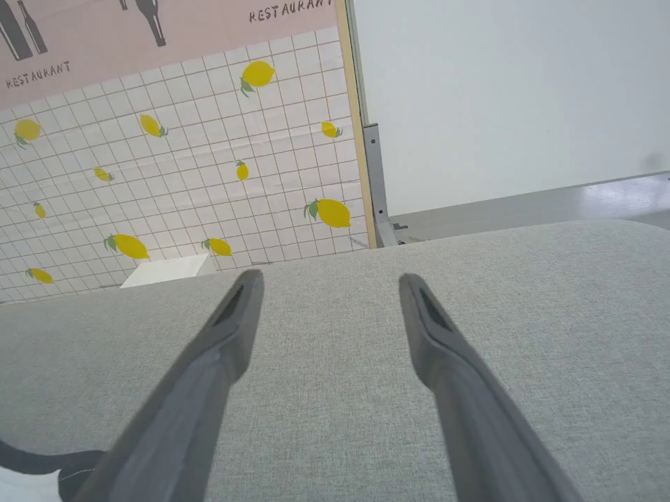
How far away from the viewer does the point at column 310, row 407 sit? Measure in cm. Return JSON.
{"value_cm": 23.3}

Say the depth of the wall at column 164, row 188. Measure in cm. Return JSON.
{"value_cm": 86.6}

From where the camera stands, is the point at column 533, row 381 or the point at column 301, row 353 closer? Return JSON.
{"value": "point at column 533, row 381"}

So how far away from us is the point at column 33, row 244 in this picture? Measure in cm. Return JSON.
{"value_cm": 94.6}

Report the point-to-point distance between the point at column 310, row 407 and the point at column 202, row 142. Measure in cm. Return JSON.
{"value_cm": 74.4}

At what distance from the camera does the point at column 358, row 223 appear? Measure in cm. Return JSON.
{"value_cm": 91.3}

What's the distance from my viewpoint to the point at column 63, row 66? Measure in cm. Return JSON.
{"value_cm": 71.6}

